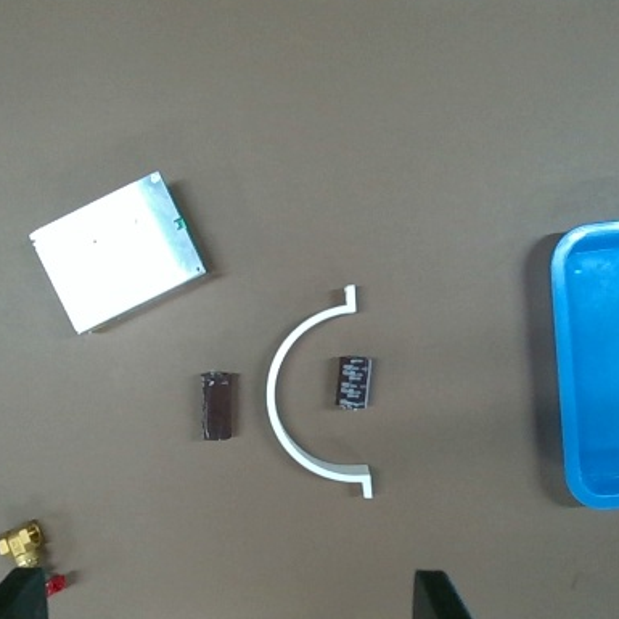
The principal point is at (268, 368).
Where would the white curved bracket be in the camera's coordinate system (x right, y forward, z up)? Give x, y, z in millimeters.
[71, 586, -99]
